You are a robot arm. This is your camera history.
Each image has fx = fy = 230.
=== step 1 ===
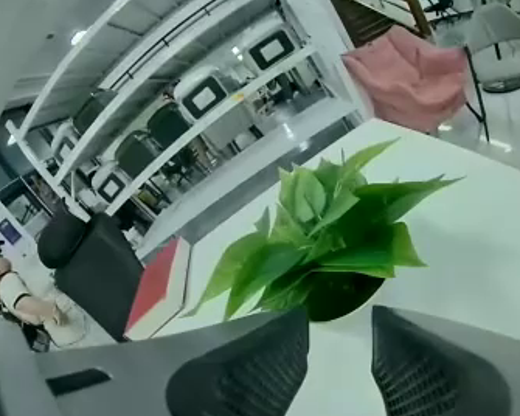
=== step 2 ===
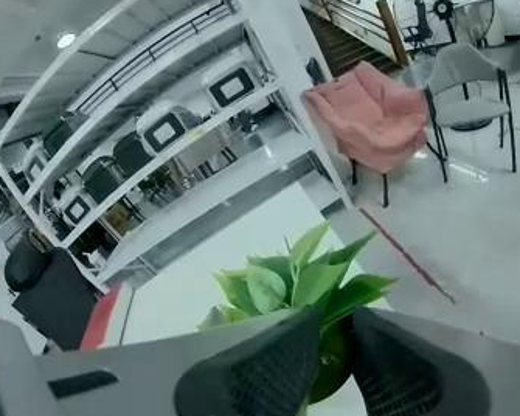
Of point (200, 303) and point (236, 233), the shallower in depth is point (200, 303).
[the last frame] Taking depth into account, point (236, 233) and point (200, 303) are 203 mm apart.
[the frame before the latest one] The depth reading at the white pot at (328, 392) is 192 mm.
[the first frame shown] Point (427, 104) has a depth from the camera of 1045 mm.
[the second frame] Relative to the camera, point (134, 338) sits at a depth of 563 mm.
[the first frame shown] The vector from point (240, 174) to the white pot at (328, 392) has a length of 1535 mm.
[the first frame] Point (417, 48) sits 1245 mm from the camera.
